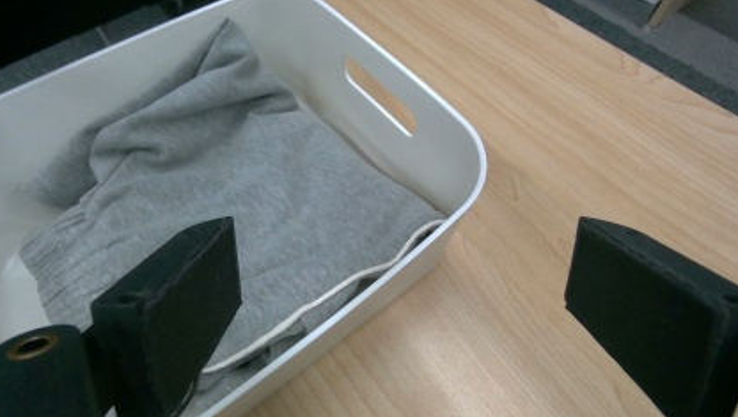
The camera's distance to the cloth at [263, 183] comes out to 9 inches.
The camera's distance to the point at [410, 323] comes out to 9 inches.
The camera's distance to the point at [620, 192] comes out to 11 inches.
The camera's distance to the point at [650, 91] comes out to 12 inches.
